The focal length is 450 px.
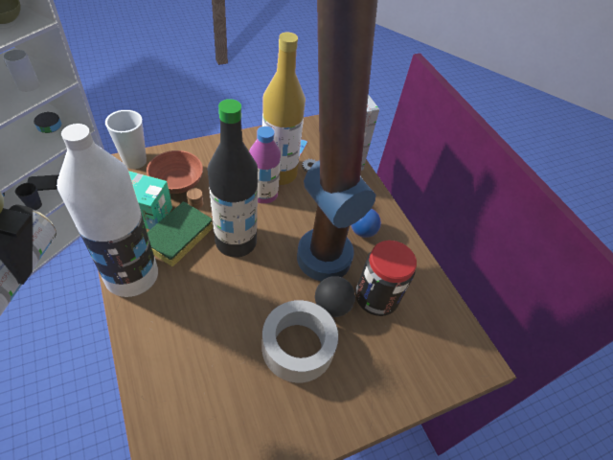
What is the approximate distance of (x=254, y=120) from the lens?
8.025 ft

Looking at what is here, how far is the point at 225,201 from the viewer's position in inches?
27.32

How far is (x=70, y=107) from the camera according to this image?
5.446 ft

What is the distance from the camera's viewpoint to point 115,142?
0.86m

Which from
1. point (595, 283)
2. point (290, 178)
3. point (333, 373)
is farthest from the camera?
point (290, 178)

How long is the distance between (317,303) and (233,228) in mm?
185

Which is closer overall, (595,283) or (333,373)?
(333,373)

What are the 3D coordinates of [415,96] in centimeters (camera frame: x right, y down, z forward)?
(26.7, -32.8, 110.8)

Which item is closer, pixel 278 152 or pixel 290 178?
pixel 278 152

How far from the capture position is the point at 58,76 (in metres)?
1.52

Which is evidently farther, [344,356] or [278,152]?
[278,152]

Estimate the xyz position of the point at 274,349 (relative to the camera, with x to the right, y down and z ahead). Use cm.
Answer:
(-4.7, 17.5, 66.4)

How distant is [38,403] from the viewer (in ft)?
4.84

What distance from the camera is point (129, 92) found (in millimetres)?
2489

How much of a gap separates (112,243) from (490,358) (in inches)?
24.17

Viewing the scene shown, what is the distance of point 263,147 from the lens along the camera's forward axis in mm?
796

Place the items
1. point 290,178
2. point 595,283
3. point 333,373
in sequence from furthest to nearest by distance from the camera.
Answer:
point 290,178
point 595,283
point 333,373

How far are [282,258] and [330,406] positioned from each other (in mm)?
272

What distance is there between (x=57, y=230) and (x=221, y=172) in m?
1.52

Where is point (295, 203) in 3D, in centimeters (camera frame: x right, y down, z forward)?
(-2.2, -5.3, 90.4)

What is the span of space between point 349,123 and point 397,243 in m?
0.25

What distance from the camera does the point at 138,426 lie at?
0.63m

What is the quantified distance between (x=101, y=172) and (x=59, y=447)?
4.074 feet
